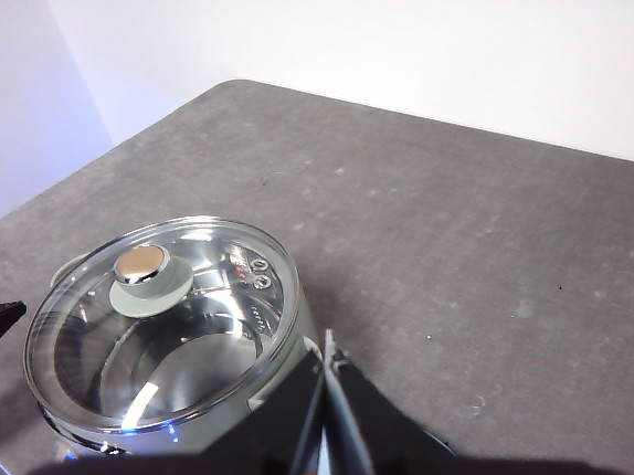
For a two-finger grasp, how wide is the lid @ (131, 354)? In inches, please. 9.2
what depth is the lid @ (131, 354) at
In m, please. 0.523
